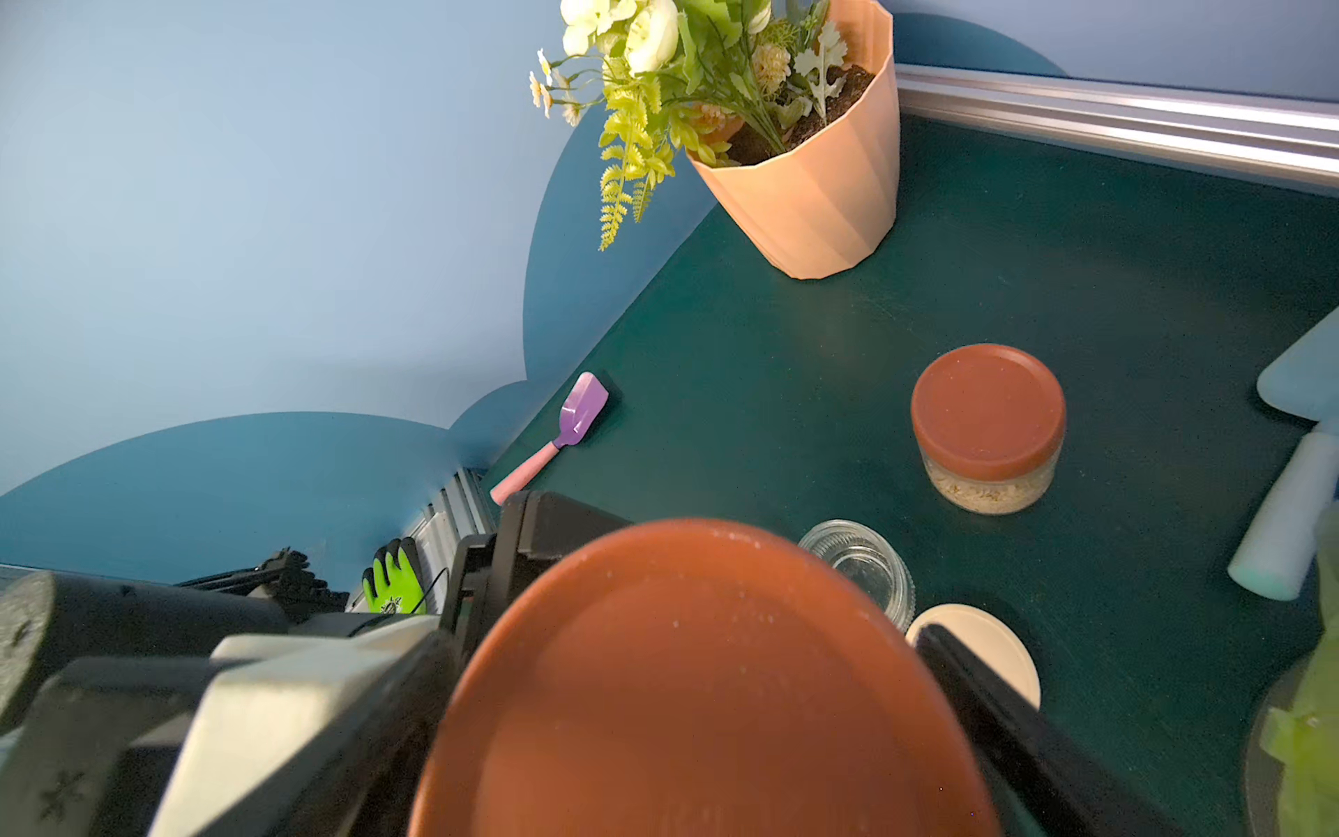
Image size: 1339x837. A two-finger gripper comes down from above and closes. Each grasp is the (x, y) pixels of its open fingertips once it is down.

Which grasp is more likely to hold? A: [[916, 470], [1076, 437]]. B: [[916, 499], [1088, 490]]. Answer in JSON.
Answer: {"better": "A", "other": "slips"}

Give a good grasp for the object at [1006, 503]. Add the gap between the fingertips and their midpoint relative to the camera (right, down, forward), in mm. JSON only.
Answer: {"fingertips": [[908, 425], [1070, 425]], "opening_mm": 90, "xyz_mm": [210, 22, 315]}

